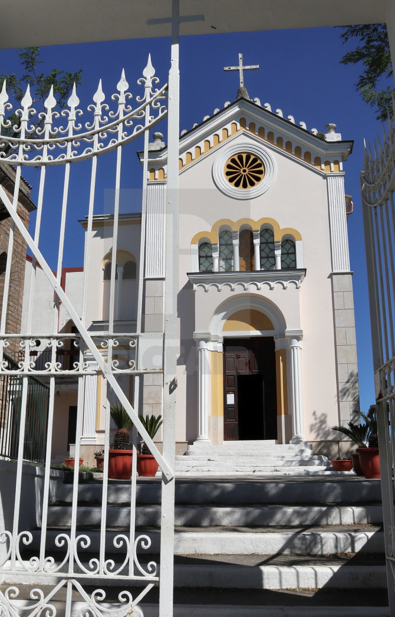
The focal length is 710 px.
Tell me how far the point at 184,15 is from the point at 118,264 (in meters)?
17.2

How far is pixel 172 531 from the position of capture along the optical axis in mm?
3605

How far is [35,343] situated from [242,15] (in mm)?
2658

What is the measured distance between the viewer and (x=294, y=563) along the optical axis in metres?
5.51

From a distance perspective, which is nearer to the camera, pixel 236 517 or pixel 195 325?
pixel 236 517

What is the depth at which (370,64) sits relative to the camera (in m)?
10.9

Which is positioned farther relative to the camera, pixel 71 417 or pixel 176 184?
pixel 71 417

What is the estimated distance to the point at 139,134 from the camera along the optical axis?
421cm

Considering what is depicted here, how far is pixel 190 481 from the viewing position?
8.47 metres

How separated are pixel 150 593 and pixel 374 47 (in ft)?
29.6

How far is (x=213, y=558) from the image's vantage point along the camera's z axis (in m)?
5.67

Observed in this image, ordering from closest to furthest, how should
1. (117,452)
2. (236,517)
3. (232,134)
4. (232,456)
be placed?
(236,517)
(117,452)
(232,456)
(232,134)

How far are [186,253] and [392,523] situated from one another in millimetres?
16238

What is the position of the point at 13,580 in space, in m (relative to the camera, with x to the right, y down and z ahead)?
(-1.12, 1.65, 4.42)

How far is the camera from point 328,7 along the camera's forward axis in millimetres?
4734

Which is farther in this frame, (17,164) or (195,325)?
(195,325)

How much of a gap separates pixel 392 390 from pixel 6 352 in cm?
373

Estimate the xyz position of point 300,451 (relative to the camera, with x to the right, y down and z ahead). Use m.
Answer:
(2.43, 3.34, 17.07)

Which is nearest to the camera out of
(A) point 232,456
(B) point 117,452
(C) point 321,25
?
(C) point 321,25

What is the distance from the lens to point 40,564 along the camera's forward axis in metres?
3.65

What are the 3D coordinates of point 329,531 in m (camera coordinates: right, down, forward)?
(1.08, 1.82, 6.03)

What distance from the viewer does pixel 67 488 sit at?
730 centimetres

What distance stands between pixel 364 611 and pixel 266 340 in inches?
593
